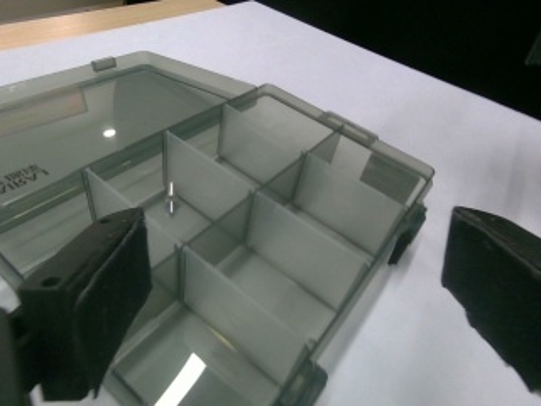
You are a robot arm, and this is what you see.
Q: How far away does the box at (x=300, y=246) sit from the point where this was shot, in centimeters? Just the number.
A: 17.9
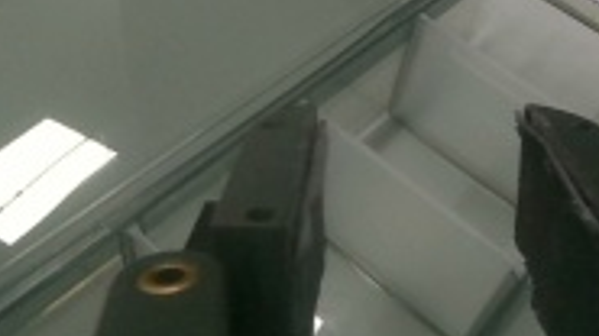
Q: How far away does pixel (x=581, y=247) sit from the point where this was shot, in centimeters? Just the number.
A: 8.0
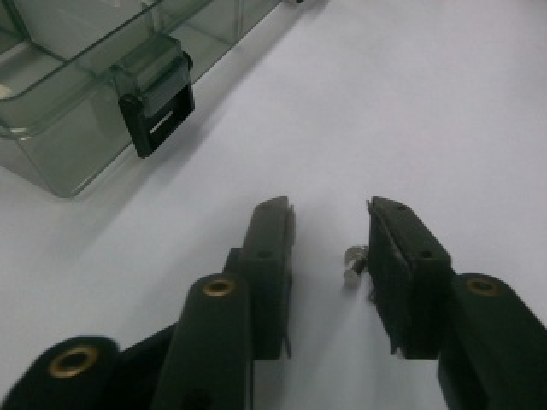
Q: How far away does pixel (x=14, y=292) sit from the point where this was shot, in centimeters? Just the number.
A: 10.0
